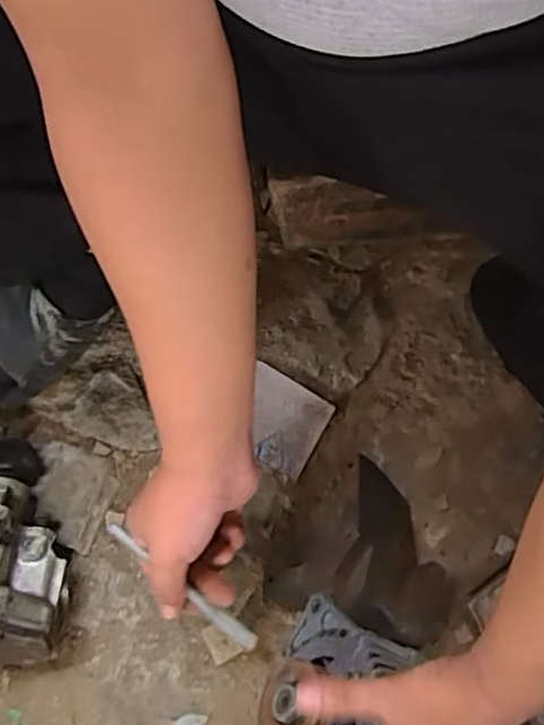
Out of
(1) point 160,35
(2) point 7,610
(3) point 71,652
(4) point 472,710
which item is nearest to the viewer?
(1) point 160,35

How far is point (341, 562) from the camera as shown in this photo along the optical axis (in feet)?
1.885

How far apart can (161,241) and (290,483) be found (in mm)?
362

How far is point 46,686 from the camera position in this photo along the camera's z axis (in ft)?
2.087

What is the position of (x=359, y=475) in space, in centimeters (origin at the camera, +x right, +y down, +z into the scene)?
(8.5, 10.6, 61.8)

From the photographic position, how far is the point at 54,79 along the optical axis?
0.314 m

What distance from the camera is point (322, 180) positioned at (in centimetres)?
57.5

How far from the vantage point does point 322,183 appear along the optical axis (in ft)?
1.904

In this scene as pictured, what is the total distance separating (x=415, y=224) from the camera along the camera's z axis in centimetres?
66.8

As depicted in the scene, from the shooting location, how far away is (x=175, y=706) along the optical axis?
62.3cm

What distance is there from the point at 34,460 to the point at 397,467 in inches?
14.45

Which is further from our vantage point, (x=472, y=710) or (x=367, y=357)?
(x=367, y=357)

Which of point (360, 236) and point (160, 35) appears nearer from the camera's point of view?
point (160, 35)

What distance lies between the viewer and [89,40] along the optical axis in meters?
0.295

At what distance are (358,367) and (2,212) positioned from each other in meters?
0.368

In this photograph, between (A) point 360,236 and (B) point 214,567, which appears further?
(A) point 360,236

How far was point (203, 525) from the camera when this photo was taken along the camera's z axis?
1.510 ft

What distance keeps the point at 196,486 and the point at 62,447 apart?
294 mm

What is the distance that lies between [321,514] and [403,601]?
125 millimetres

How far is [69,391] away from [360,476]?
31.4 cm

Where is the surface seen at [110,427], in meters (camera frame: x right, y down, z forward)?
(-0.164, 0.066, 0.683)

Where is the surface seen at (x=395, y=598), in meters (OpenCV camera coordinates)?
(0.110, 0.207, 0.576)

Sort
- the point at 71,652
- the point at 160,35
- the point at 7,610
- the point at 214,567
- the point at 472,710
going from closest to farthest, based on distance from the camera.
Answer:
the point at 160,35, the point at 472,710, the point at 214,567, the point at 7,610, the point at 71,652
